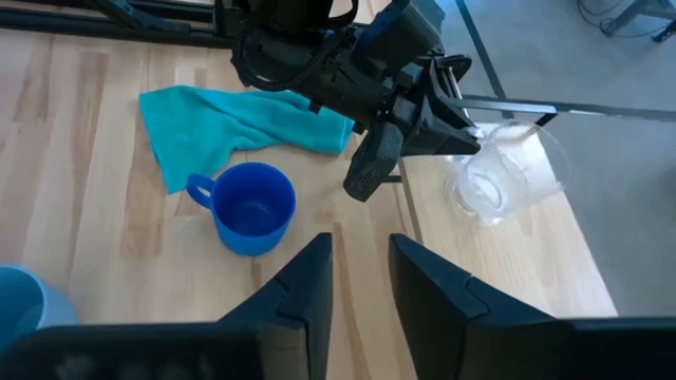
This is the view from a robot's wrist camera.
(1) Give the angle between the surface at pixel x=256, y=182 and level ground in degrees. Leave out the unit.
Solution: 83
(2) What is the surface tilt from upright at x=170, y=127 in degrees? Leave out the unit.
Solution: 84
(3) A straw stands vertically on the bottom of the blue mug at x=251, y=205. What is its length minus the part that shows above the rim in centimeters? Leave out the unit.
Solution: 8.9
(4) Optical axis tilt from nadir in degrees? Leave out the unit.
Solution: 30
